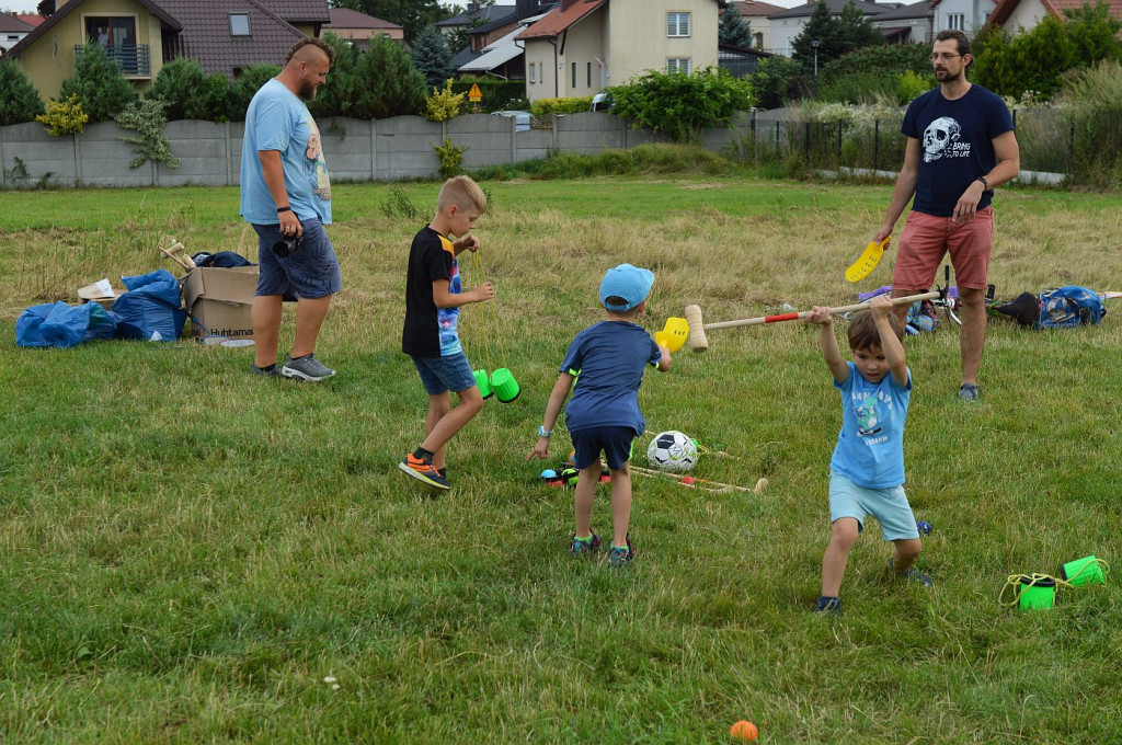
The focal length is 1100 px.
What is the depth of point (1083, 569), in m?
4.14
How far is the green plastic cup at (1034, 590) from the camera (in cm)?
397.3
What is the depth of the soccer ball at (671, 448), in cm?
562.9
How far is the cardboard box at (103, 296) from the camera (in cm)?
895.3
